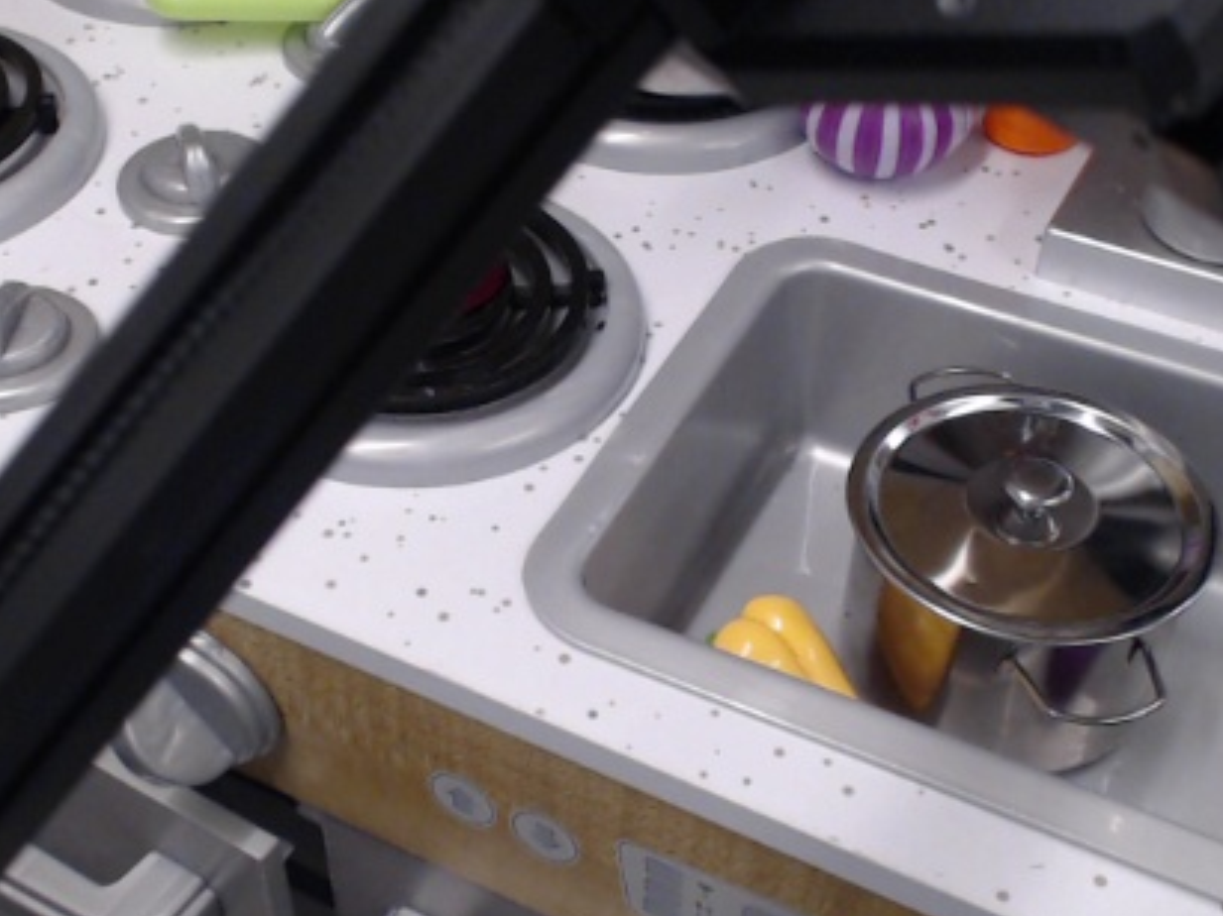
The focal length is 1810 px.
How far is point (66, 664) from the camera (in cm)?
18.6
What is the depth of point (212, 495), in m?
0.185
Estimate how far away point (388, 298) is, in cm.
18.5
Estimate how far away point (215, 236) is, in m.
0.187
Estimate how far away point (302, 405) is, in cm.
18.6
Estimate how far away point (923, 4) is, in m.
0.177
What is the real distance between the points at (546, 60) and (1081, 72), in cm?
5.2
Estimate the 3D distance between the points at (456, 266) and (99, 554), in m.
0.047
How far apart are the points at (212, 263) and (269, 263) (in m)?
0.008
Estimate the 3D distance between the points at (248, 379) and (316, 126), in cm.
2.7
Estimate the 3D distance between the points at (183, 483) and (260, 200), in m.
0.030
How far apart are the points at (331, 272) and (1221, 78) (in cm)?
9.3
